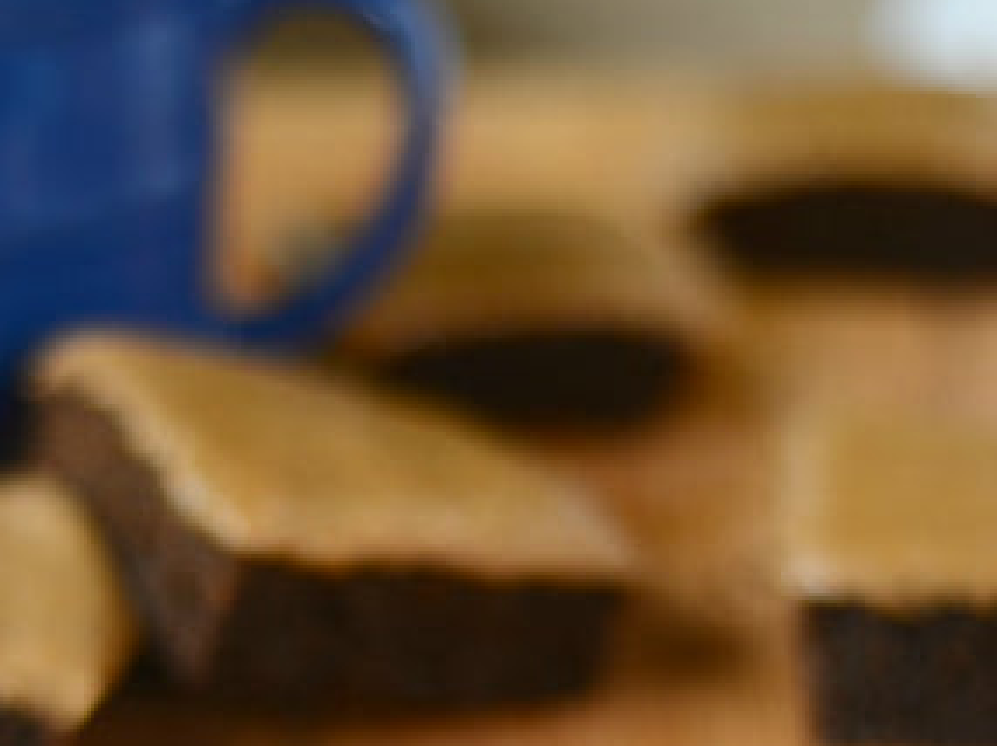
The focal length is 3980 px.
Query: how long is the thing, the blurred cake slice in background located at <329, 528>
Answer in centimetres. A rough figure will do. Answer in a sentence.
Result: The length of the blurred cake slice in background located at <329, 528> is about 8 centimetres.
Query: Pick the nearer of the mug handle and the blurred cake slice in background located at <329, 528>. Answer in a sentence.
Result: Looking at the mug handle and the blurred cake slice in background located at <329, 528>, the camera sits closer to the blurred cake slice in background.
